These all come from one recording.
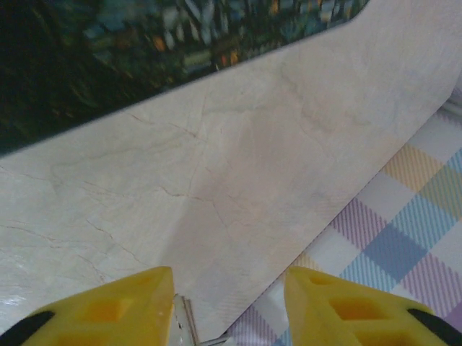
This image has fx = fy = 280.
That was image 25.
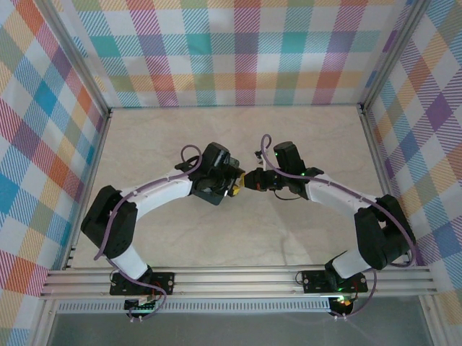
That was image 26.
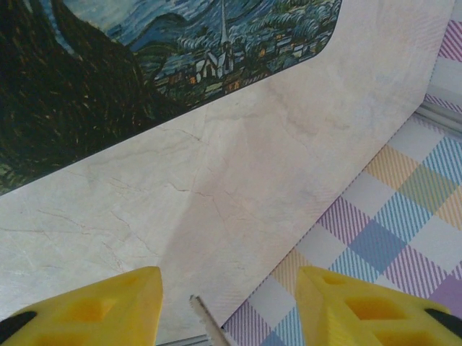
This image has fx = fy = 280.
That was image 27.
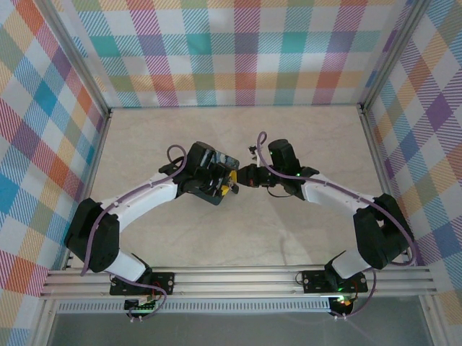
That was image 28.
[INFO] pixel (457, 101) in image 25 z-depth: 60.5 centimeters.
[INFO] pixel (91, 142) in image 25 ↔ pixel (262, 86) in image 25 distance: 12.5 centimeters.
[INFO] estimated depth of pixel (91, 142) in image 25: 15.2 centimeters.
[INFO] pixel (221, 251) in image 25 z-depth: 34.5 centimeters.
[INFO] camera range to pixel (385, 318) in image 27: 6.8 centimeters.
